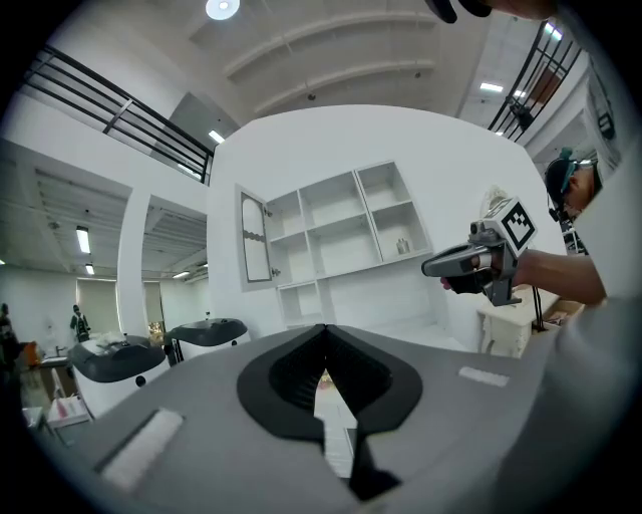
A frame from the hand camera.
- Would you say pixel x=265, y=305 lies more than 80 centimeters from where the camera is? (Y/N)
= Y
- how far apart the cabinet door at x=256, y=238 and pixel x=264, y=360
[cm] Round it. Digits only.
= 93
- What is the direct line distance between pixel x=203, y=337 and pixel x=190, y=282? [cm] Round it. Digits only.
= 503
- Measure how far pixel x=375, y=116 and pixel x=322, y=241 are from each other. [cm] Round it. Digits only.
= 140
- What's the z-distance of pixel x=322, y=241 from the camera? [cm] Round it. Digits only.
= 116
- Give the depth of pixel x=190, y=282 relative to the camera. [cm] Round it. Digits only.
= 409
